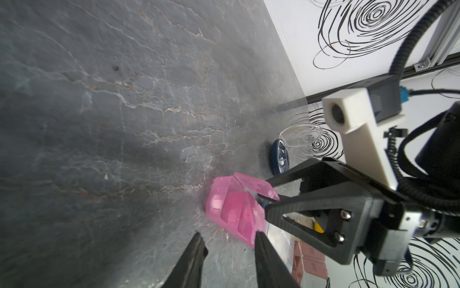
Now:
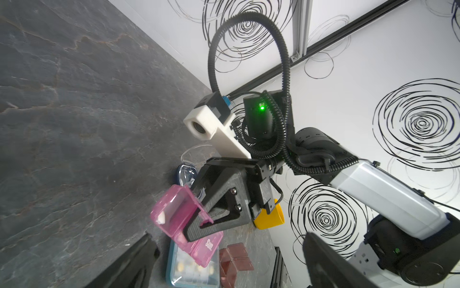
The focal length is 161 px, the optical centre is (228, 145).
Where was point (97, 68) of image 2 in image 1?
[240, 27]
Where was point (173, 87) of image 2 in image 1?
[277, 68]
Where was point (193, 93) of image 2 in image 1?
[288, 79]
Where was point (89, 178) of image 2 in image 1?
[227, 114]
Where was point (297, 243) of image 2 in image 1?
[356, 284]
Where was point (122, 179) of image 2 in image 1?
[242, 128]
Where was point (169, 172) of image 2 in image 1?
[267, 143]
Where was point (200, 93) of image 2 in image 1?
[293, 83]
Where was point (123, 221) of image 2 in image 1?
[239, 164]
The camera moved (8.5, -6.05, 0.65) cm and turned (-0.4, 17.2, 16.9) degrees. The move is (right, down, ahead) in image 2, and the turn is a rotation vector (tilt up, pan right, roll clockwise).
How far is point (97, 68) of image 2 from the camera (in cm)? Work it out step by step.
Match in image 1: (240, 27)
Lens distortion: small, but non-square pixels can throw off triangulation
Depth by eye: about 23.7 cm
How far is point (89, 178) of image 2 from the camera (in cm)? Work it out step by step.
Match in image 1: (227, 114)
Lens distortion: small
With the camera's turn undone = (227, 114) rotated by (0.4, -17.2, -16.9) degrees = (168, 120)
Disparity in x = 168 - 89 = 79 px
Pixels from centre = 168 - 228 = -60 px
Depth = (focal length * move right - pixels from centre * move ahead) / disparity = (161 * 8.5 - (-60) * 0.65) / 79 = (1368.5 - (-39)) / 79 = 1407.5 / 79 = 17.8 cm
